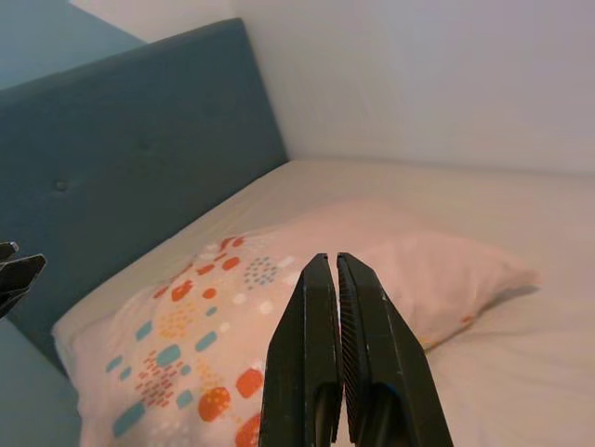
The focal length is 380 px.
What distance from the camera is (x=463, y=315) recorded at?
0.505 m

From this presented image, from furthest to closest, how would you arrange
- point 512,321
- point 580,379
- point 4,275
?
1. point 512,321
2. point 580,379
3. point 4,275

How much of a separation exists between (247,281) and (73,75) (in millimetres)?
657

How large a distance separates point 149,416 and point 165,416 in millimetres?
19

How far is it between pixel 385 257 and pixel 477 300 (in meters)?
0.139

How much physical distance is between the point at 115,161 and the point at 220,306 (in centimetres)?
57.1

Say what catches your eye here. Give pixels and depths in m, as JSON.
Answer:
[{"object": "blue headboard", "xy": [130, 167], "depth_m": 0.910}]

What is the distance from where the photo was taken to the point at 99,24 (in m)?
0.890

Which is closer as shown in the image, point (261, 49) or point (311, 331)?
point (311, 331)

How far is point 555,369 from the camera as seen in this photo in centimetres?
44.6

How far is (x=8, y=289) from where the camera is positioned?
22.2cm

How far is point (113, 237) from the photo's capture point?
90.6cm

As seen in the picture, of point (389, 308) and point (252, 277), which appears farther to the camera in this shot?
point (252, 277)

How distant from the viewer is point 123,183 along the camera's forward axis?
904mm

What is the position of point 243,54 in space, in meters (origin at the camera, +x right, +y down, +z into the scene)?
(-0.154, -0.458, 1.057)

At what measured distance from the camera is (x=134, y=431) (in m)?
0.400

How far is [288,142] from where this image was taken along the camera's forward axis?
1.197m

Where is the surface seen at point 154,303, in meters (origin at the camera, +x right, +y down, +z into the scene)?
(-0.208, 0.123, 0.545)
